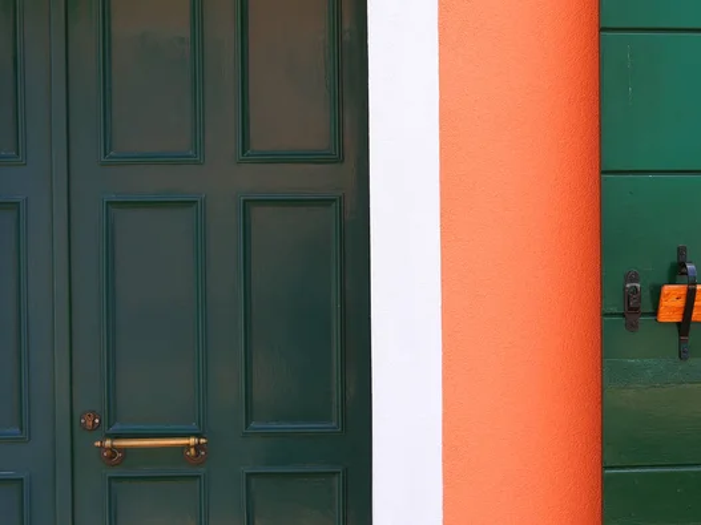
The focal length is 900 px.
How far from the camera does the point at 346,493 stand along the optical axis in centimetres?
260

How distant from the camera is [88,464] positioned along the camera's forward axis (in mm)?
2607

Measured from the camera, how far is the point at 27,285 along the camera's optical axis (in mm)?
2606

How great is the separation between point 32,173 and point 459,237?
1.26 metres

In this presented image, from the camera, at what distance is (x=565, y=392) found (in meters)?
2.29

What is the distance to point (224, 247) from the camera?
2610 mm

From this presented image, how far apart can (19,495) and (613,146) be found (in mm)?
1915

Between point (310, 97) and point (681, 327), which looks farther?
point (310, 97)

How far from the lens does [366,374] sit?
103 inches

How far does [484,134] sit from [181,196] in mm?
902

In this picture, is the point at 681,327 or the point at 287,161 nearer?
the point at 681,327

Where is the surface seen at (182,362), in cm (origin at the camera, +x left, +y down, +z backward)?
(48, 29, -260)

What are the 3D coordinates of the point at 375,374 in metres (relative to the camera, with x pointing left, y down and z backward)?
(-0.06, 0.28, -2.28)

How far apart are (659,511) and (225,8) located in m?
1.80

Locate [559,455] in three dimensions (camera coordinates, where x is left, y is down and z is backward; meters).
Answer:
(-0.53, 0.49, -2.29)

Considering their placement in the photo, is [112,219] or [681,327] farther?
[112,219]

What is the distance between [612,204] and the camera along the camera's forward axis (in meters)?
2.21

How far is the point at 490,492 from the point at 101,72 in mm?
1595

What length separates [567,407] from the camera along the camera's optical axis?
2.29 m

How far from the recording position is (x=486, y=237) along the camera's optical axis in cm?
228

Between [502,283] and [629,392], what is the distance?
41 centimetres
